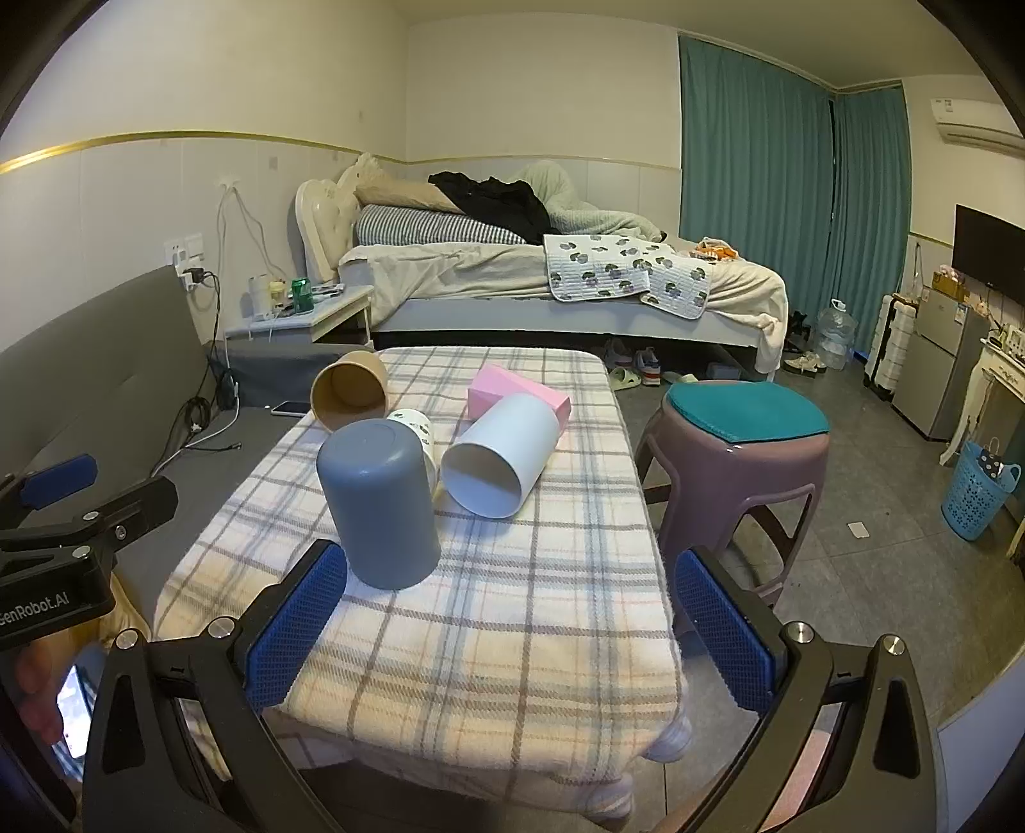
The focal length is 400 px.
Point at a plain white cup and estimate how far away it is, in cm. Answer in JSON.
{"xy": [521, 435], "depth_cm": 30.9}
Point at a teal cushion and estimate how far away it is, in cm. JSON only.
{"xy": [745, 412], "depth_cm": 55.8}
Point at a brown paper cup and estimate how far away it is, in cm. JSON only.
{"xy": [350, 389], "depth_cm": 46.9}
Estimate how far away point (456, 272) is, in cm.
148.5
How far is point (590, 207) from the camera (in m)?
2.021
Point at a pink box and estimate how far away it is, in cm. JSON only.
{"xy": [492, 383], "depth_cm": 40.6}
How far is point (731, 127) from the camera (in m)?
2.059
